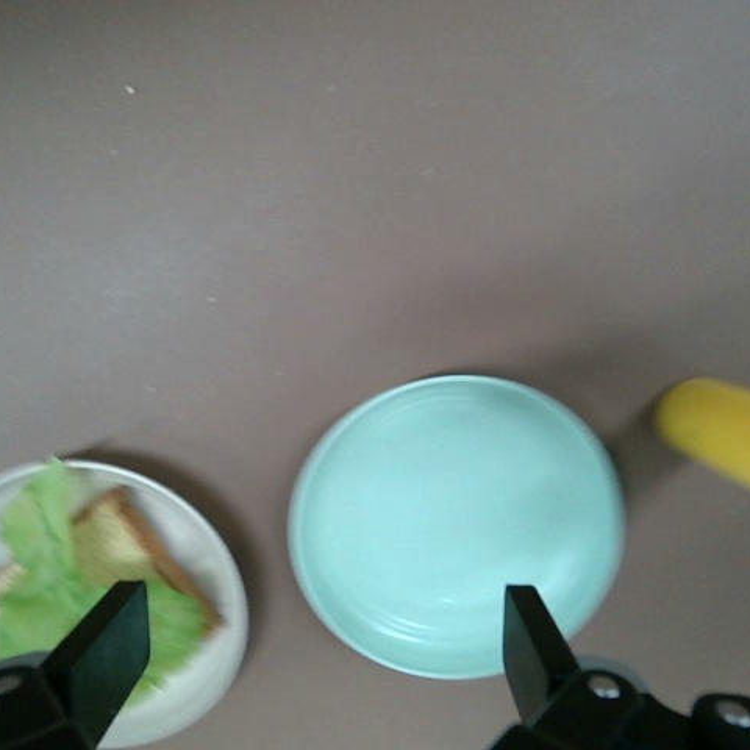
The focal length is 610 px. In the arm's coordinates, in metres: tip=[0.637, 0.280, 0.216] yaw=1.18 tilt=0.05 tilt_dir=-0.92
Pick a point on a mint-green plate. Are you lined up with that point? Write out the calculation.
Mint-green plate: at (457, 488)
Going straight down, the gripper lands at: (360, 422)
Error right in the image ≈ 0.059 m
Error up in the image ≈ -0.047 m
Image right, in the arm's axes = (cos(yaw), sin(yaw)) = (cos(1.18), sin(1.18)) = (0.381, 0.925)
Image up, in the arm's axes = (-sin(yaw), cos(yaw)) = (-0.925, 0.381)
Move = error right × image right + error up × image up = 0.059 × (0.381, 0.925) + (-0.047) × (-0.925, 0.381) = (0.066, 0.037) m
New position = tip + move = (0.637, 0.280) + (0.066, 0.037) = (0.703, 0.317) m
Length of the move = √(0.066² + 0.037²) = 0.076 m
Lined up (within 0.02 m)? 0.076 ≥ 0.02, so no
